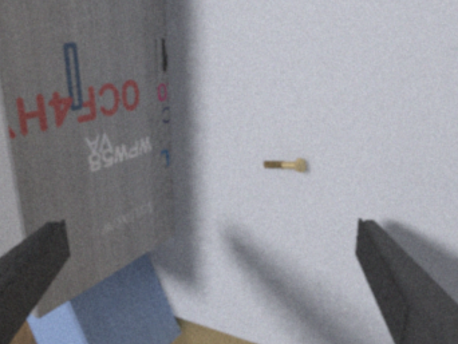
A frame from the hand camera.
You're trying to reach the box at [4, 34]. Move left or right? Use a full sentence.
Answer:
Relative to my fingers, the box at [4, 34] is on my left.
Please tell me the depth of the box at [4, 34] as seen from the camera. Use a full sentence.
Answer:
The distance from the camera to the box at [4, 34] is 11.2 cm.
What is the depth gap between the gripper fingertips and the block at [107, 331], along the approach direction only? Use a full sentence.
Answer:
In the pointing direction, the distance still to close between the jaws and the block at [107, 331] is 3.6 cm.
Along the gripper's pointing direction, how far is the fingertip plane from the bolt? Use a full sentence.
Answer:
To be level with the bolt, the gripper must still advance 2.5 cm.
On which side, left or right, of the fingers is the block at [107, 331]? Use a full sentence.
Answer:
To line up with the block at [107, 331], the gripper must shift left.
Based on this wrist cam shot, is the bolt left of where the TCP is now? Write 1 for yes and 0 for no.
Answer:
0
